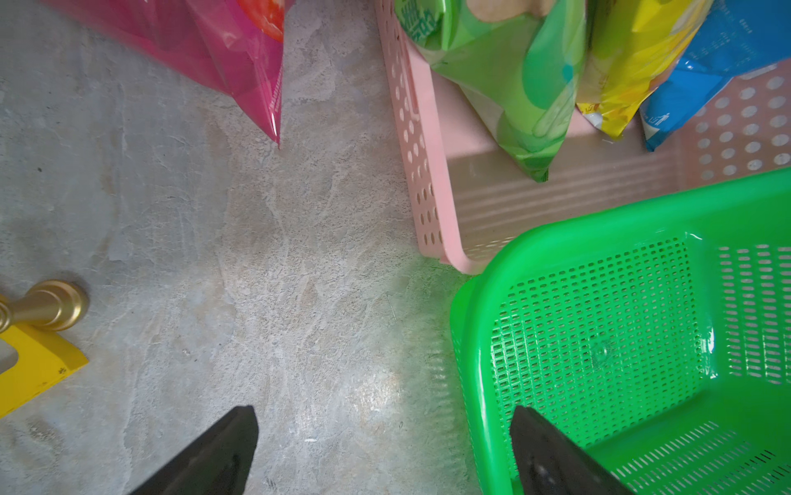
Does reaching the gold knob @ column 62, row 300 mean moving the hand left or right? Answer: left
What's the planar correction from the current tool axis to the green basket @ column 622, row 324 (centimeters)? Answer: right: 23.4 cm / down: 9.1 cm
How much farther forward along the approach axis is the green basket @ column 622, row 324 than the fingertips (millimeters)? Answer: 153 mm
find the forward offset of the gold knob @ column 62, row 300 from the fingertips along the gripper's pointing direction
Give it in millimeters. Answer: 76 mm
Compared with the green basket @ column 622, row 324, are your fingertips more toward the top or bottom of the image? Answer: bottom
